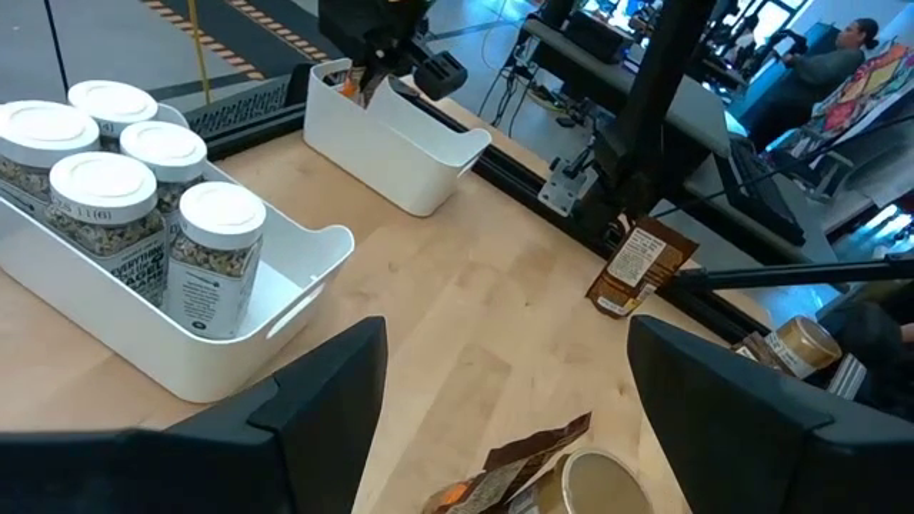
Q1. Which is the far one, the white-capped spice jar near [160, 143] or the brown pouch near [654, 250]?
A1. the brown pouch

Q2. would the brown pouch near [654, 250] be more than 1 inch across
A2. yes

